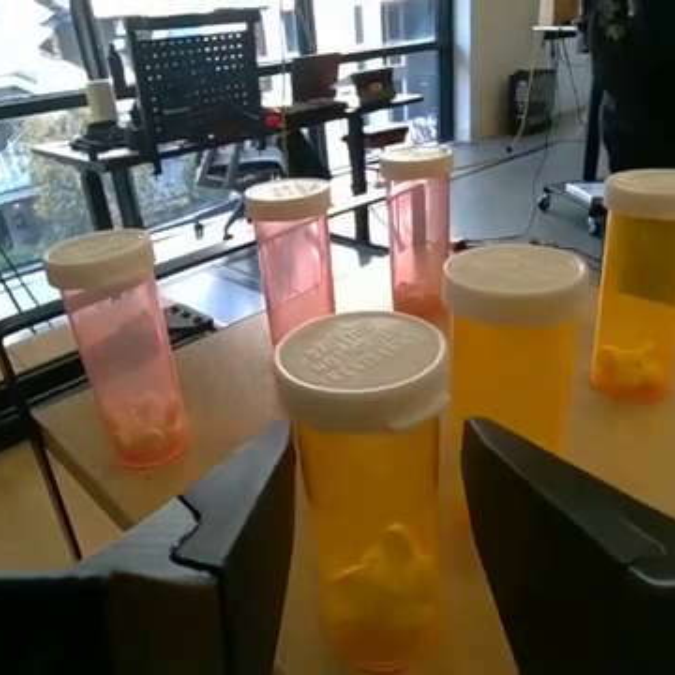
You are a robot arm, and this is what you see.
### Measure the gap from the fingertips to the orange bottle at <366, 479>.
Roughly 1.7 cm

